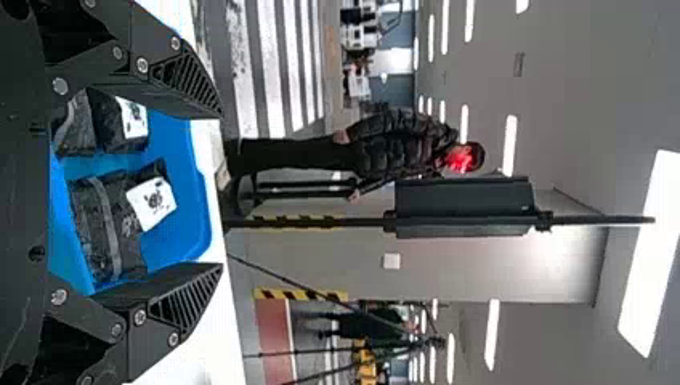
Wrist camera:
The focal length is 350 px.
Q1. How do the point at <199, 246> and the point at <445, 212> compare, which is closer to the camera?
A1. The point at <199, 246>

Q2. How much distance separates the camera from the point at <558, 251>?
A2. 2.55 metres

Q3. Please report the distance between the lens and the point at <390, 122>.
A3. 2.32 metres

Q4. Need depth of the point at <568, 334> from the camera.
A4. 2.97 metres

